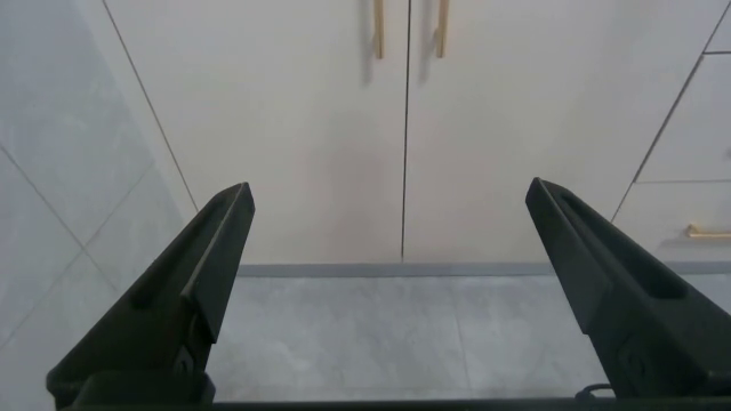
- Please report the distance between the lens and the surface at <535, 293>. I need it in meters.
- ~0.881 meters
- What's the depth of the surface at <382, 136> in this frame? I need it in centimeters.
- ~61.0 centimeters
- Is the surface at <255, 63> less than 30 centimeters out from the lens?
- no
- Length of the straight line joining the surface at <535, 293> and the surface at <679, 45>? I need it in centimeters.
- ~56.5 centimeters
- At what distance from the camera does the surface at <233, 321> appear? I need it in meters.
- ~0.876 meters
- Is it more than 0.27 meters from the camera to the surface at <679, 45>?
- yes
